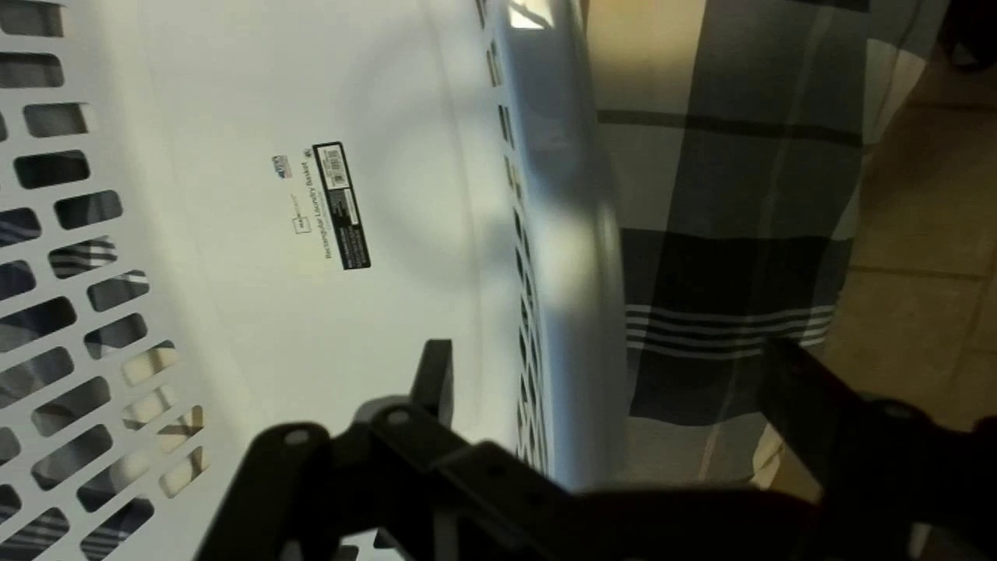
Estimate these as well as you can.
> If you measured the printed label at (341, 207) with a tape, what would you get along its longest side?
8.4 centimetres
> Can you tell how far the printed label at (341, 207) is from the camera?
44.0 centimetres
